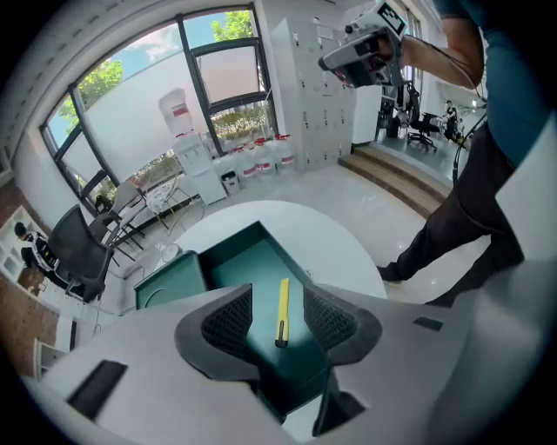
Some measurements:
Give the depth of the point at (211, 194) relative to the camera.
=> About 173.4 centimetres from the camera.
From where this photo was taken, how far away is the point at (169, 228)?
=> Estimated at 164.7 centimetres.
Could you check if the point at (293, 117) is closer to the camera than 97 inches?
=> Yes
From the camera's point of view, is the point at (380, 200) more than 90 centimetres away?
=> Yes
